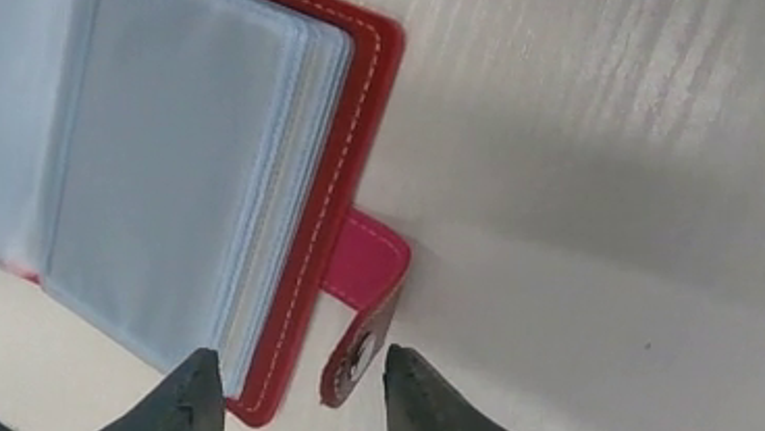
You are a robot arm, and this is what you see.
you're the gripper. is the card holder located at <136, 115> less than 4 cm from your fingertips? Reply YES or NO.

NO

